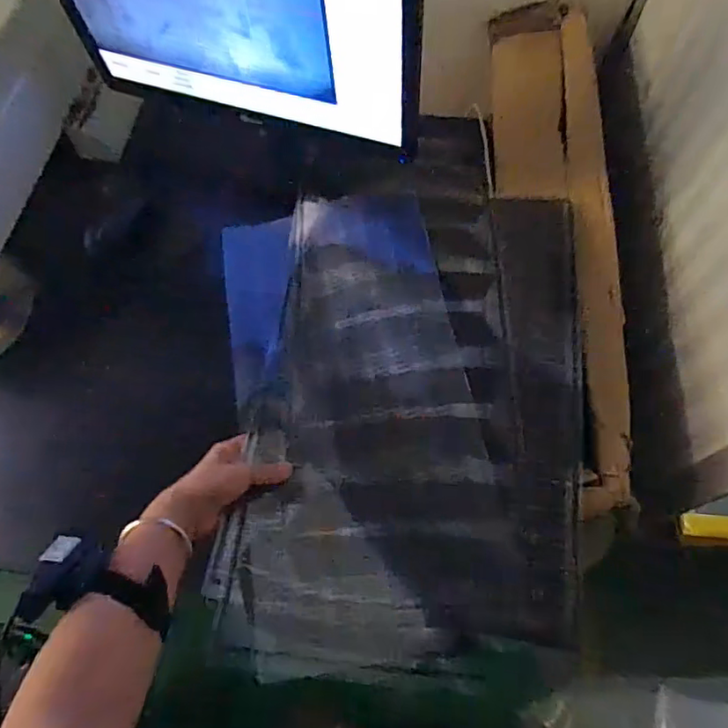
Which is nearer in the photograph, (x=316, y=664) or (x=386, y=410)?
(x=316, y=664)

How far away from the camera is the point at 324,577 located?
0.53 metres

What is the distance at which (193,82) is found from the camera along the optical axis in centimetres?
72.3

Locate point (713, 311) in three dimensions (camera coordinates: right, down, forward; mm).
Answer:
(379, -55, 595)

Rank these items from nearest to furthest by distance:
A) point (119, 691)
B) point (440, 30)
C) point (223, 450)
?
1. point (119, 691)
2. point (223, 450)
3. point (440, 30)

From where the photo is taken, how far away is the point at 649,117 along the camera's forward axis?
0.80 m

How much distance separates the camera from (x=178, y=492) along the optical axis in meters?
0.49

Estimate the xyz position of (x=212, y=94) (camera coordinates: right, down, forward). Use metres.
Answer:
(-0.198, -0.351, 0.732)

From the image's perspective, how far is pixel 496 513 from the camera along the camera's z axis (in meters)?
0.54

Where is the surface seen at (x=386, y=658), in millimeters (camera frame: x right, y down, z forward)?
(20, 265, 492)

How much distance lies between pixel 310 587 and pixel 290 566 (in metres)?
0.03

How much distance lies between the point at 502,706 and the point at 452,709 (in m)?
0.04

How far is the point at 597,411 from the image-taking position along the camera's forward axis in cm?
59.3

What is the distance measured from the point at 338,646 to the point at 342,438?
0.20 meters

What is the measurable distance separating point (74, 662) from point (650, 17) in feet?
3.37

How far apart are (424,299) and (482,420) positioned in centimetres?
16.1

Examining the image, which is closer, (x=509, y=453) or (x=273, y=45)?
(x=509, y=453)

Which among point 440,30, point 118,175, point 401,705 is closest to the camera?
point 401,705

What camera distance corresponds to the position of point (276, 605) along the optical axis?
1.635 feet

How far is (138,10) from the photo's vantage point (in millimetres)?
642

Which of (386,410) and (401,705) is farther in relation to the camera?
(386,410)

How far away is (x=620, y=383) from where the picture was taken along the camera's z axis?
1.983ft

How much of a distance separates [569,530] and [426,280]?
1.037 feet
